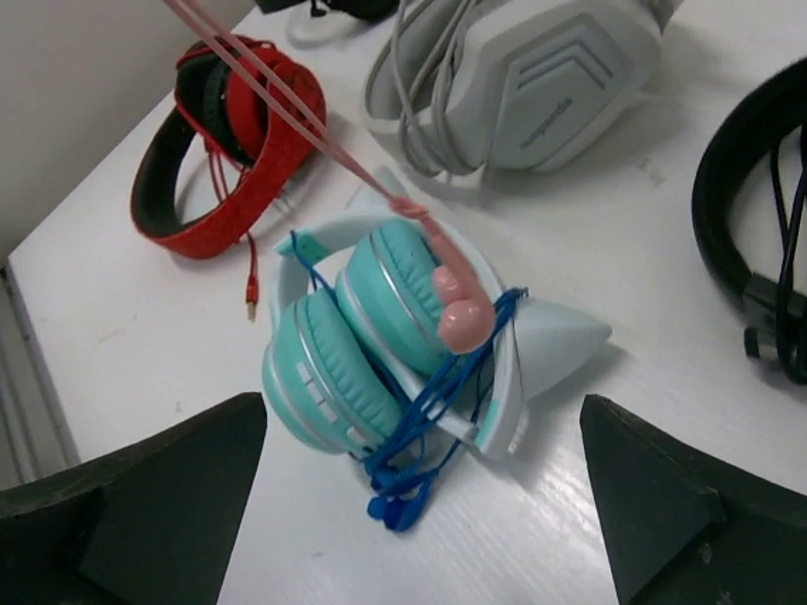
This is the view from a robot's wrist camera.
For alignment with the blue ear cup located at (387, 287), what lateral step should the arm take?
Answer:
1.9 cm left
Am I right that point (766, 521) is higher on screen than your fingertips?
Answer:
no
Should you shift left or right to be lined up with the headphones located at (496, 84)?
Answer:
right
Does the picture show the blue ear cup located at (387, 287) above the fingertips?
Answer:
yes
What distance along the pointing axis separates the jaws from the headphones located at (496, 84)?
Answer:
~19.8 cm
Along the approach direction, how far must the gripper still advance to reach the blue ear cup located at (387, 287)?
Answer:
~9.7 cm
